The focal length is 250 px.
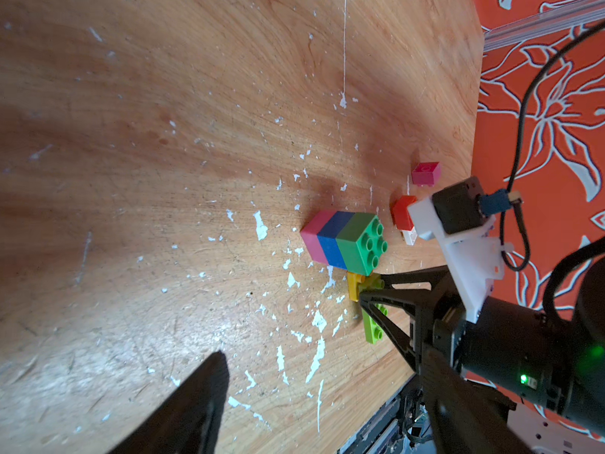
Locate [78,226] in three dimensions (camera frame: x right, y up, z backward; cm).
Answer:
(-9.7, 0.0, -12.0)

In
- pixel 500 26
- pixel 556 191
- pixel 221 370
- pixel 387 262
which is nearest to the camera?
pixel 221 370

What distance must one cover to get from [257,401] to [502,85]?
0.864 m

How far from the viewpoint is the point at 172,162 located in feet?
0.468

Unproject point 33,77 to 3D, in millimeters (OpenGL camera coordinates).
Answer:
(-103, 54, -106)

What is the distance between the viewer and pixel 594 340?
0.399 feet

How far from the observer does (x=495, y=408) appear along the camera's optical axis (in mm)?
292

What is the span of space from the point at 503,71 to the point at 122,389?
928 millimetres

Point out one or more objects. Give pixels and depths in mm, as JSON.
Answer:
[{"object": "loose pink brick", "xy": [426, 173], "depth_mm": 344}]

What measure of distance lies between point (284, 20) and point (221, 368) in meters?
0.207

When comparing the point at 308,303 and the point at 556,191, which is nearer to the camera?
the point at 308,303

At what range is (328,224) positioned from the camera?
0.203 m

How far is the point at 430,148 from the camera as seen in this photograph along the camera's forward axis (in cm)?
40.4

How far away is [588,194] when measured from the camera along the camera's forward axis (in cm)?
51.8

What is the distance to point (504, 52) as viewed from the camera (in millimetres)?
627

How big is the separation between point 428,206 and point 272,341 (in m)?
0.156

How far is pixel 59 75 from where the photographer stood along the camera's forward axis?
0.111 meters

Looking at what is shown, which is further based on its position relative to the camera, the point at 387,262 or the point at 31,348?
the point at 387,262
